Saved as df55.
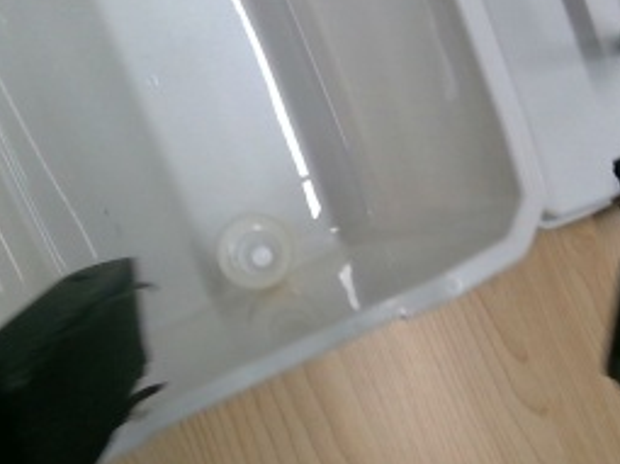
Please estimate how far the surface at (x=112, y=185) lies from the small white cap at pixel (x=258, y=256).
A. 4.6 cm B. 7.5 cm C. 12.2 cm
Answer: B. 7.5 cm
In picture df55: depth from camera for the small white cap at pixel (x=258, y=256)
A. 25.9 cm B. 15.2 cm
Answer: A. 25.9 cm
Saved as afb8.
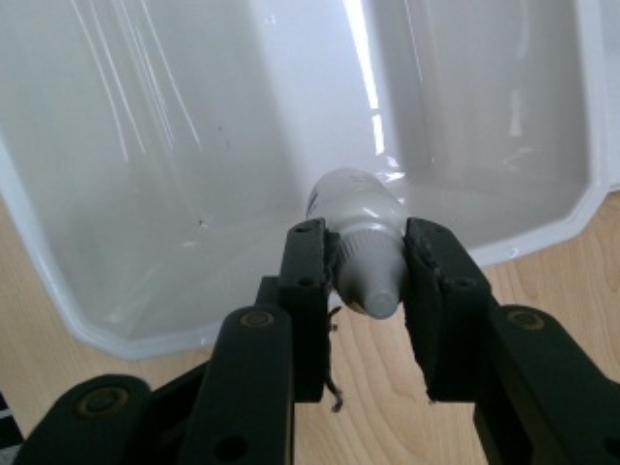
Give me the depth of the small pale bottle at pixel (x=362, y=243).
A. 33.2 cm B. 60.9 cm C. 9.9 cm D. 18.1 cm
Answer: C. 9.9 cm
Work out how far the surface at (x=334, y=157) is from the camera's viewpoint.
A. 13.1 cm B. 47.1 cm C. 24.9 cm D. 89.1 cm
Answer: C. 24.9 cm
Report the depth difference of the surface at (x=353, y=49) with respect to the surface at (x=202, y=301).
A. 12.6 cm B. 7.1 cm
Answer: B. 7.1 cm
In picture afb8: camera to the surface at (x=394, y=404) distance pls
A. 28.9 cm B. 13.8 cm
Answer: A. 28.9 cm
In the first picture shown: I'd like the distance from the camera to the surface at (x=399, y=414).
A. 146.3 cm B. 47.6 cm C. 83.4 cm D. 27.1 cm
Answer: D. 27.1 cm
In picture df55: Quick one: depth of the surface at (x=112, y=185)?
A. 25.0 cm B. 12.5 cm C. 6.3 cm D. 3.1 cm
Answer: A. 25.0 cm
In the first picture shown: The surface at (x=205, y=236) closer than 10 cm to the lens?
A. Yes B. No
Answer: B. No
